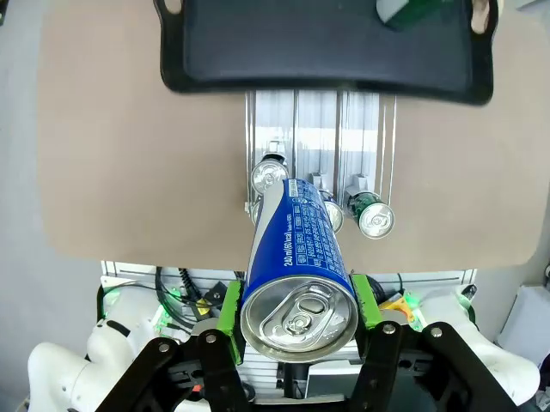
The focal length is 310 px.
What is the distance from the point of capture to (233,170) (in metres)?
0.548

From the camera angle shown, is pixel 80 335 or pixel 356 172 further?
pixel 80 335

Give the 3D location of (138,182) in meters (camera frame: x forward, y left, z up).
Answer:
(0.558, 0.261, 0.053)

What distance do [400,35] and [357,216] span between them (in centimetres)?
31.4

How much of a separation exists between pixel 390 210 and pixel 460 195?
0.249 m

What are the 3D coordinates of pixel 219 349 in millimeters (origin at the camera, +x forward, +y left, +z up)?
(98, 19, -48)

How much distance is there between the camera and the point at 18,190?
1.509m

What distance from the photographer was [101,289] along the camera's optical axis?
775 millimetres

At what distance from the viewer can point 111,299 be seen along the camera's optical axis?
0.770 m

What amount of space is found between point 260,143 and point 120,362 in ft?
1.687

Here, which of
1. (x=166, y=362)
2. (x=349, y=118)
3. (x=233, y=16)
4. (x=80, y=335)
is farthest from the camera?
(x=80, y=335)

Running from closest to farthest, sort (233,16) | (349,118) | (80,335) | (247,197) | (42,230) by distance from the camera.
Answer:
(233,16) → (349,118) → (247,197) → (42,230) → (80,335)

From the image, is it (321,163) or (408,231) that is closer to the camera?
(321,163)

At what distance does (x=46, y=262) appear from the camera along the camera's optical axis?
163.4 centimetres

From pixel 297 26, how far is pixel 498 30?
44.5cm

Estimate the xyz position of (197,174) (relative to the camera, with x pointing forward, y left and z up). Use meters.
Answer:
(0.552, 0.140, 0.064)

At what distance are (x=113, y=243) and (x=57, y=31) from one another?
495 millimetres

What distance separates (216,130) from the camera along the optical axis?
530mm

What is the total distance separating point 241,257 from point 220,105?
28.6cm

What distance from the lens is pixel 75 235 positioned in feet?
1.948

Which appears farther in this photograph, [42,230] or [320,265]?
[42,230]

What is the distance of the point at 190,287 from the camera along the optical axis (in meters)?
0.757

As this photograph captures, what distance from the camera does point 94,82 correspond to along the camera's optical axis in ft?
1.668
